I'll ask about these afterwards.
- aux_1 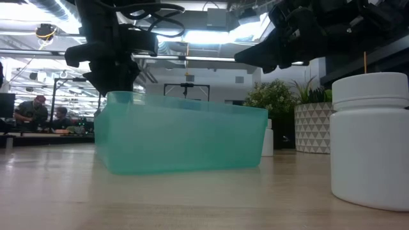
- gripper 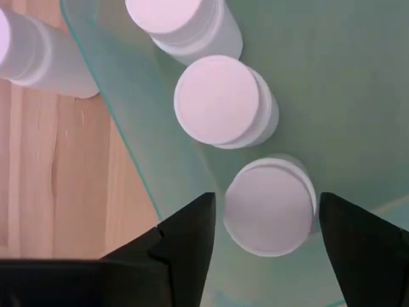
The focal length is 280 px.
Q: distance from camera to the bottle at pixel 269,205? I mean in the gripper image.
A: I'd estimate 0.103 metres.
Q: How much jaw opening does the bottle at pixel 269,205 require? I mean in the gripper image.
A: Roughly 0.034 metres.
